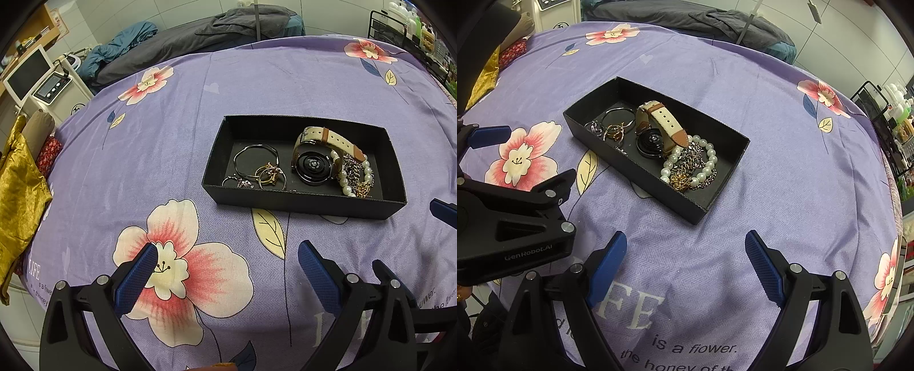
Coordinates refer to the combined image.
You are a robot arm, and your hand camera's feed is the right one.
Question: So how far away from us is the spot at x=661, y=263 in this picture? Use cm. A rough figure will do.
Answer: 14 cm

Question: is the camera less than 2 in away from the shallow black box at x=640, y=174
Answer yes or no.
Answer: no

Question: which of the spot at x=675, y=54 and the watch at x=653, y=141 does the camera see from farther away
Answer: the spot at x=675, y=54

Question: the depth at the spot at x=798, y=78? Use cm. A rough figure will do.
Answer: 31 cm

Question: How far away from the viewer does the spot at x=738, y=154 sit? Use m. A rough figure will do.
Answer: 0.19 m

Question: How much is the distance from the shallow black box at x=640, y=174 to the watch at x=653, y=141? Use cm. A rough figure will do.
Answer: 6 cm

